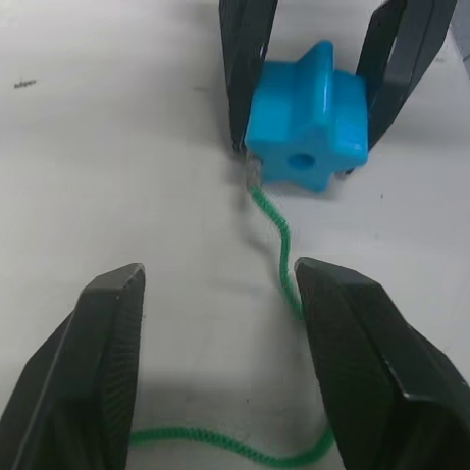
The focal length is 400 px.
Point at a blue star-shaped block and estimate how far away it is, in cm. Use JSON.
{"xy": [306, 128], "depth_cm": 10.3}
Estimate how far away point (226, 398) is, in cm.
9.6
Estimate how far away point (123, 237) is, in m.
0.118
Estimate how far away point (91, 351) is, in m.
0.062
